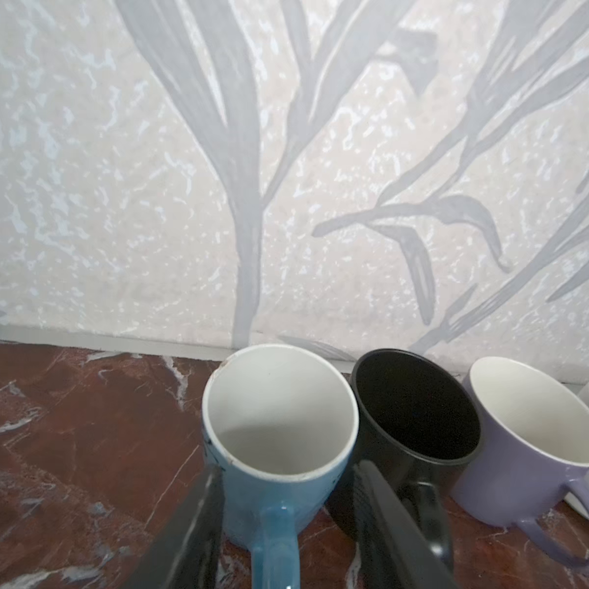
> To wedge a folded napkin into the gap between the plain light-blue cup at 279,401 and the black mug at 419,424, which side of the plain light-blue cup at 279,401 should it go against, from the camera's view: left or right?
right
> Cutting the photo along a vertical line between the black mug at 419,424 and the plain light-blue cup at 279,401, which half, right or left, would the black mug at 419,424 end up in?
right
